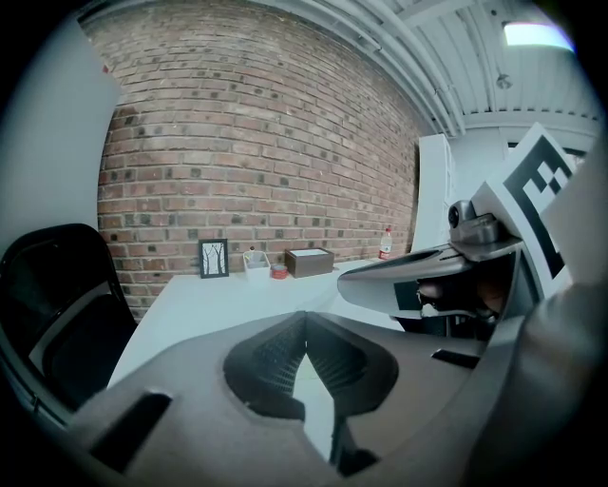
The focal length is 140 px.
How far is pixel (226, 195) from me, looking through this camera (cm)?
about 50.4 centimetres
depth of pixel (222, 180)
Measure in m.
about 0.484 metres
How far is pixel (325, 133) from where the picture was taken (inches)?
about 25.0 inches
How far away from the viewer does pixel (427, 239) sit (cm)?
about 106.8 centimetres
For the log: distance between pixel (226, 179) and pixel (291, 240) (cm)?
about 38.1 centimetres
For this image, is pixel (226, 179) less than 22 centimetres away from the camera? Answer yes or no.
no
